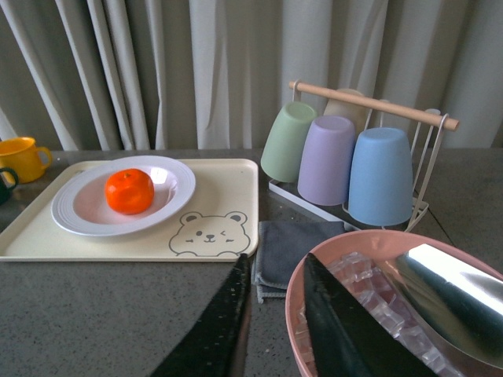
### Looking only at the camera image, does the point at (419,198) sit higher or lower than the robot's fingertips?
higher

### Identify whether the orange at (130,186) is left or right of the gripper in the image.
left

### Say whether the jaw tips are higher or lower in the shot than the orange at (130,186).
lower

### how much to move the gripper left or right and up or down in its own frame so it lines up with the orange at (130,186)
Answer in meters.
left by 0.193 and down by 0.159

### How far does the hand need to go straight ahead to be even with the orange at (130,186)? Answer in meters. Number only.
0.336

